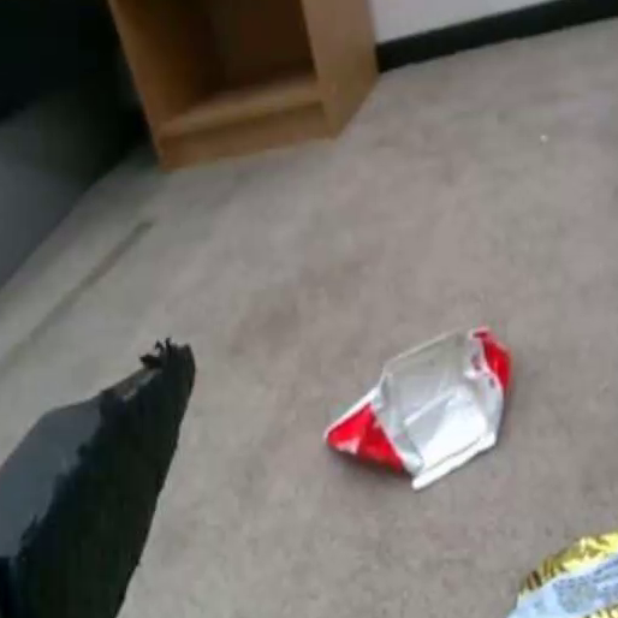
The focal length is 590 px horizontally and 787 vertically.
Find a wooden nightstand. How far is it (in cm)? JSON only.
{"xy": [248, 34], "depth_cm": 135.1}
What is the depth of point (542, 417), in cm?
46.0
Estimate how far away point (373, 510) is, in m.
0.440
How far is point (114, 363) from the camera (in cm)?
70.6
